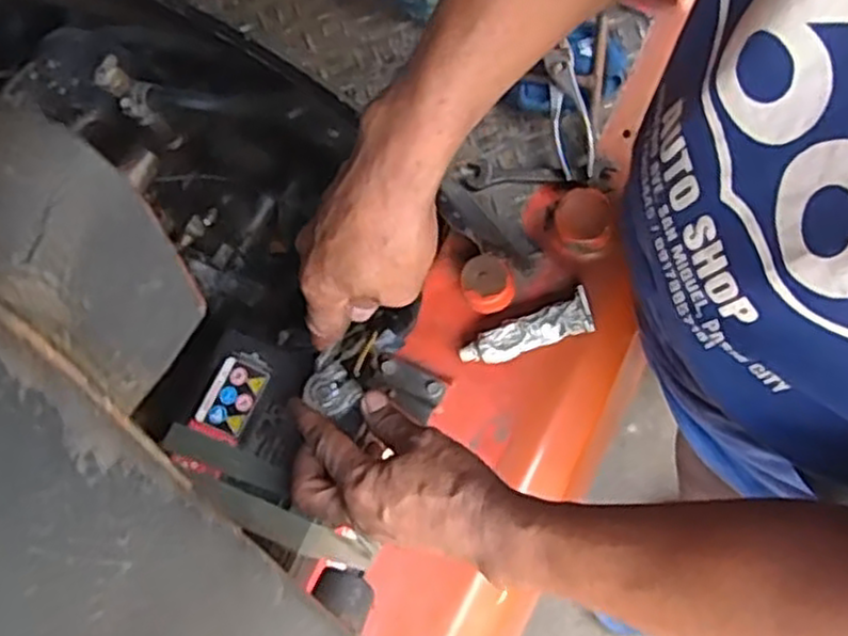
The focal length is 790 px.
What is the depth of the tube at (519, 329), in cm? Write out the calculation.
Edge pixels: (462, 361), (589, 300)
True size ≈ 13.7 cm
Size in pixels = √((589 − 462)² + (361 − 300)²) = 141 px
Depth = focal length × true size ÷ size in pixels = 790 × 13.7 ÷ 141 = 76.8 cm
